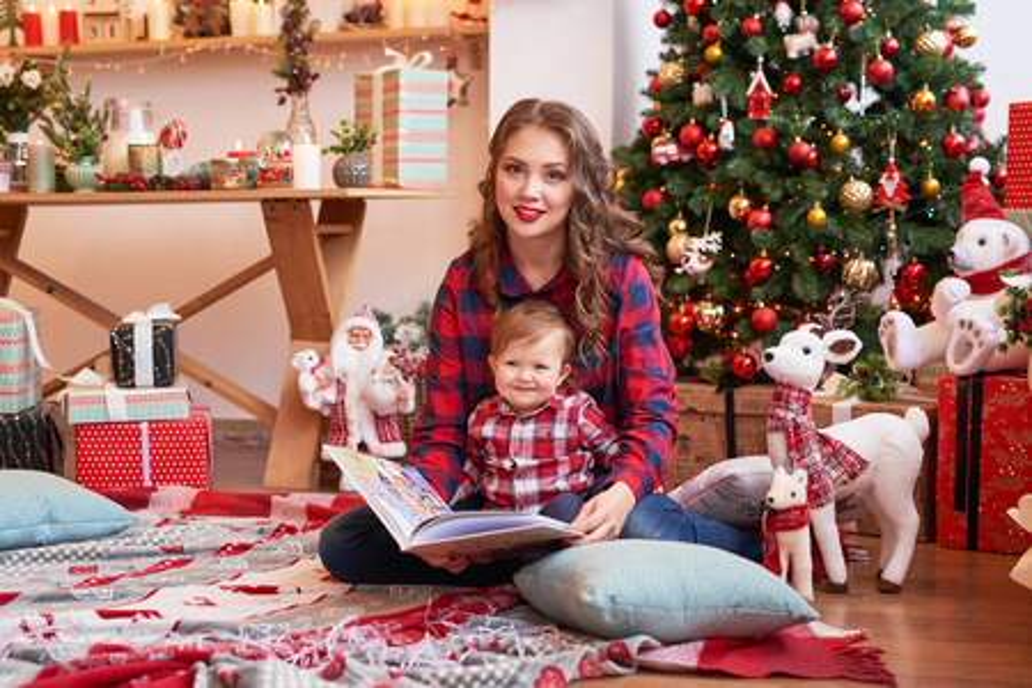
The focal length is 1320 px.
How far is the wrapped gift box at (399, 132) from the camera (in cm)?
328.1
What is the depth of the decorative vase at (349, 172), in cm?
318.0
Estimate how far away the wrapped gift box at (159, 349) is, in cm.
312.1
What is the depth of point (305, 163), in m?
3.19
